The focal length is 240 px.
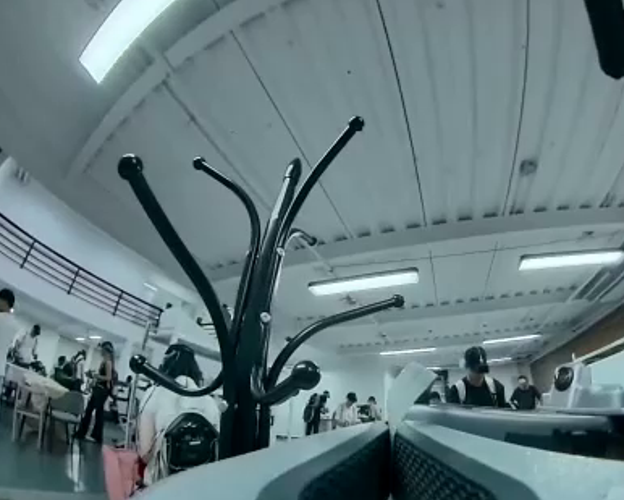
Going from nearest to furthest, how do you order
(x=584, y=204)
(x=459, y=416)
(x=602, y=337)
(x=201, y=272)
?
1. (x=459, y=416)
2. (x=201, y=272)
3. (x=584, y=204)
4. (x=602, y=337)

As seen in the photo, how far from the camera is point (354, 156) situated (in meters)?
1.697

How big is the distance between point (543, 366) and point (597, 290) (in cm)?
202.4

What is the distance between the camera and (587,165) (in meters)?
1.120

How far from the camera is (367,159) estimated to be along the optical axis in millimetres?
1699

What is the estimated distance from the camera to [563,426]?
0.050 meters

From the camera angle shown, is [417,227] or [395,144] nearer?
[395,144]

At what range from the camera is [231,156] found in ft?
6.071

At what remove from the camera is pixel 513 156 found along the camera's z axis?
4.401ft

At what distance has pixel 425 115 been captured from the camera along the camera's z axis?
1350 millimetres

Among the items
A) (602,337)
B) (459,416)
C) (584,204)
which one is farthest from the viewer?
(602,337)

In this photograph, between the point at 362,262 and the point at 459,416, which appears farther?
the point at 362,262

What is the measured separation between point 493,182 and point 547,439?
2067 mm

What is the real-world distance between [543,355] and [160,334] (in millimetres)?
5883

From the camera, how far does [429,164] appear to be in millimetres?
1612

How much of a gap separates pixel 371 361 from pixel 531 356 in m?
3.190

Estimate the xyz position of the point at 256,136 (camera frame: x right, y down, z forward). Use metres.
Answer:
(-0.394, -0.761, 1.700)

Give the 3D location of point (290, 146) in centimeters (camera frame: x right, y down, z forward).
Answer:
(-16.7, -70.7, 172.8)

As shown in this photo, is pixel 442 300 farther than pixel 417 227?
Yes

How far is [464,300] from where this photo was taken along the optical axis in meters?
3.061

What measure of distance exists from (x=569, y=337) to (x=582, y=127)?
381.4cm

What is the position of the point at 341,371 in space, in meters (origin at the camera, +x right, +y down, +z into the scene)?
(0.414, 1.971, 3.677)

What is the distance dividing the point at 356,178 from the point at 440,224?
89.2cm
